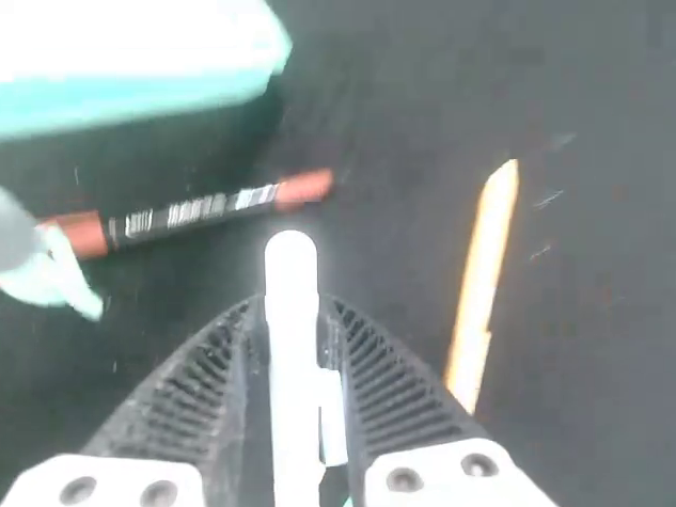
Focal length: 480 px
Q: From where this photo was taken, how far away is the brown pen seen at (201, 216) in cm?
A: ~21.7 centimetres
Q: nearer the camera? the spot at (94, 266) or the spot at (546, 485)
A: the spot at (94, 266)
Q: Which sits further from the lens, the yellow pen seen at (483, 286) or the spot at (281, 357)?
A: the yellow pen seen at (483, 286)
Q: From where the camera stands, is the spot at (115, 436) or the spot at (648, 424) closer?
A: the spot at (115, 436)
Q: Between the yellow pen seen at (483, 286) and the brown pen seen at (201, 216), how far is it in cm?
A: ~14.3 centimetres
Q: I want to know how far the spot at (230, 407) is from the camera. Use cm.
A: ~9.4 centimetres
Q: From this vantage point, how far off is the spot at (325, 41) in cm?
A: ~24.8 centimetres
